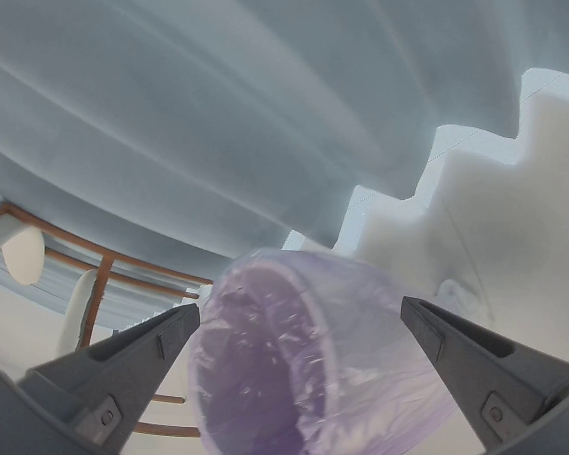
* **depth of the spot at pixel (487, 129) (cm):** 24.8
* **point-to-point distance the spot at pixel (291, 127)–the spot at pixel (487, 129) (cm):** 32.5
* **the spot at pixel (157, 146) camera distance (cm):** 23.9
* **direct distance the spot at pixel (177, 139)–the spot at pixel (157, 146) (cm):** 2.6
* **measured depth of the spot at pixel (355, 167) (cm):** 33.8
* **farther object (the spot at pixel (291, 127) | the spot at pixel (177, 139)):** spot at pixel (291, 127)
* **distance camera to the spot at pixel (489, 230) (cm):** 25.3
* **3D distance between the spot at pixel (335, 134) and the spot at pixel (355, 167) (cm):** 10.1
